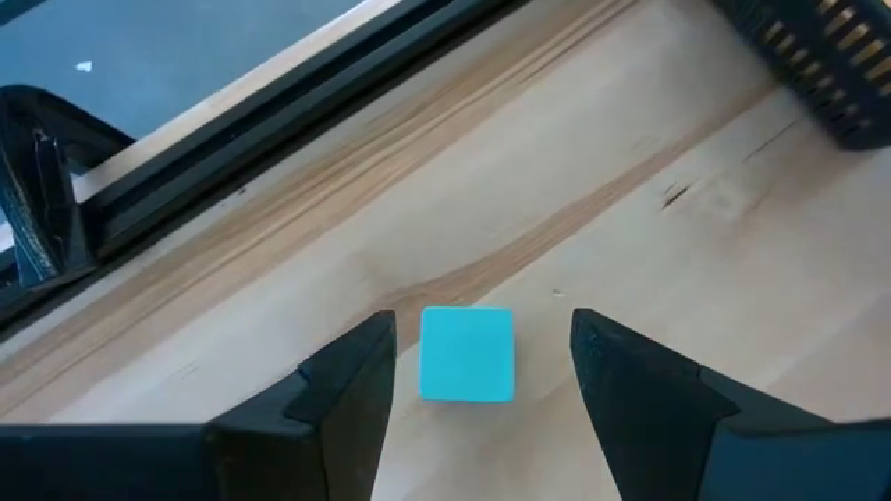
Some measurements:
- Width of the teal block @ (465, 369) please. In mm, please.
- Looks like 30mm.
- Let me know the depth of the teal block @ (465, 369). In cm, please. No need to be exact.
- The camera is 14cm from the teal block @ (465, 369).
